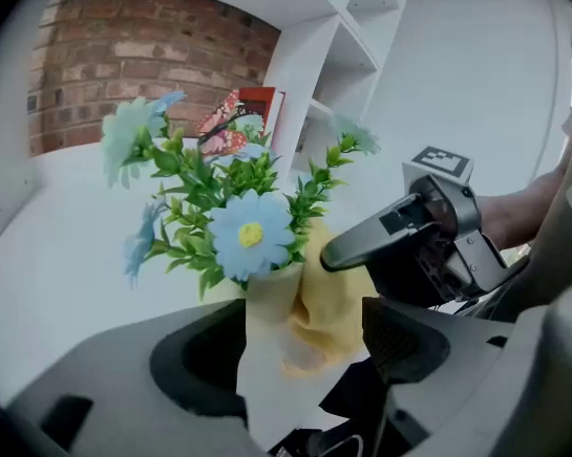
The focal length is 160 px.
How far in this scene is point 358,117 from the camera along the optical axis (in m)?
0.466

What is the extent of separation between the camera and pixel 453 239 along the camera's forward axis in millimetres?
91

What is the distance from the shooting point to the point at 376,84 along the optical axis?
390 millimetres

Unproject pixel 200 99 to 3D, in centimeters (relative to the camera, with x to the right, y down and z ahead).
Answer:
(-28.8, -41.3, 40.1)

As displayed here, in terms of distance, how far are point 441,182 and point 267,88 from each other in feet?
1.320

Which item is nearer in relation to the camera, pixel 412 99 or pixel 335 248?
pixel 335 248

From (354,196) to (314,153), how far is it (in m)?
0.263

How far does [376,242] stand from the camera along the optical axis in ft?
0.366

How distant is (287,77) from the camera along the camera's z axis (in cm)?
33.7

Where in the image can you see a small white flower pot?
[272, 300]

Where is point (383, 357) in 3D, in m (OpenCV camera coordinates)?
(0.047, 0.066, 0.058)

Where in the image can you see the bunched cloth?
[326,307]

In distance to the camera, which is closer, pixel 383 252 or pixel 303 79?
pixel 383 252

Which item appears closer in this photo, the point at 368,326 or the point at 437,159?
the point at 368,326

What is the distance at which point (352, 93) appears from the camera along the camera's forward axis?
1.476 ft

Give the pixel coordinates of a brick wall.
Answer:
(107, 72)

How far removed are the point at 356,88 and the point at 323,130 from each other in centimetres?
21.3

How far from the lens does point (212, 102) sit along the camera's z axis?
42.8 centimetres

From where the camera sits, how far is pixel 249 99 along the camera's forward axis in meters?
0.349

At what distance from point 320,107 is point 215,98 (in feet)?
1.184
